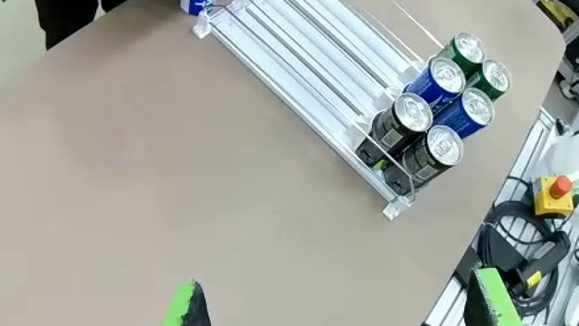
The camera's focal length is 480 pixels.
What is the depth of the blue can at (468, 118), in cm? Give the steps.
Actual span ≈ 4.8 cm
Opposite edges: (453, 101), (479, 130)
Apparent span = √((479 - 453)² + (130 - 101)²) = 39 px
Depth = focal length × actual span / apparent span = 480 × 4.8 / 39 = 59.1 cm
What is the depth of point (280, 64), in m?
0.66
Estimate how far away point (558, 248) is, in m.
0.84
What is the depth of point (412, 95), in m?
0.56
